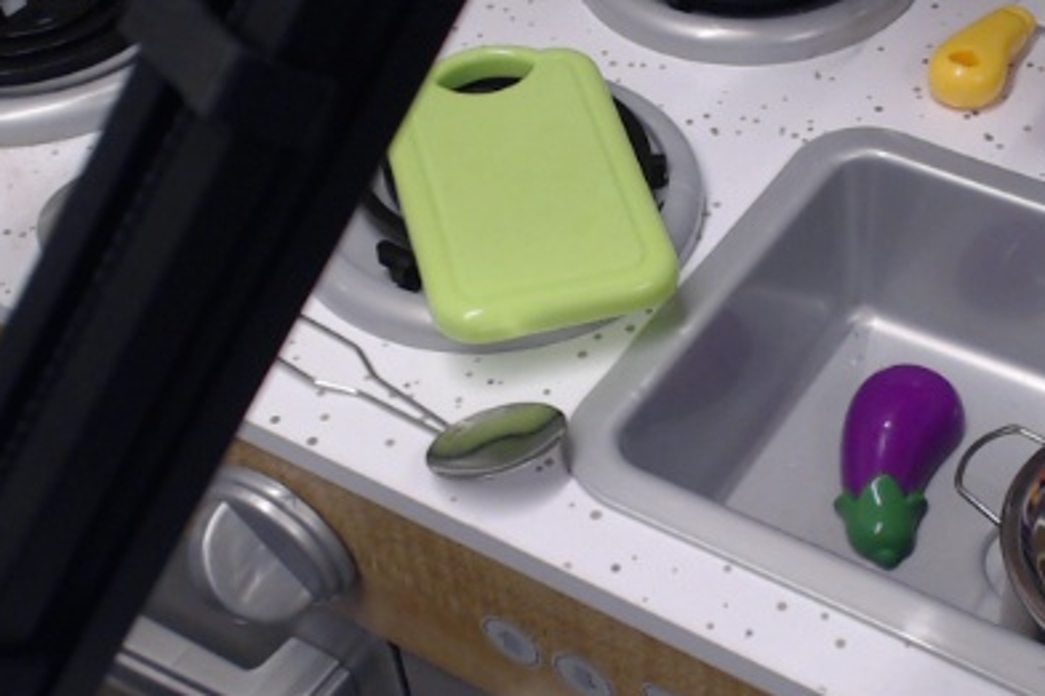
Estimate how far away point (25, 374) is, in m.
0.175
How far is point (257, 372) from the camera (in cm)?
18.0
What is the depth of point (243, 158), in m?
0.164
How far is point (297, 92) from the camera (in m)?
0.164
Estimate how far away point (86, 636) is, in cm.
18.4
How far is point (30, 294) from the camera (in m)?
0.177
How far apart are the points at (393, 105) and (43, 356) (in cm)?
4.6
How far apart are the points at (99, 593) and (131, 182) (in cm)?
4.7
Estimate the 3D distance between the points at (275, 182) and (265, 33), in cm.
1.6
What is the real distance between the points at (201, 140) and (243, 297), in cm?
1.8
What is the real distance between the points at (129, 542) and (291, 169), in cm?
4.7
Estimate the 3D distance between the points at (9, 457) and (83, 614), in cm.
2.0
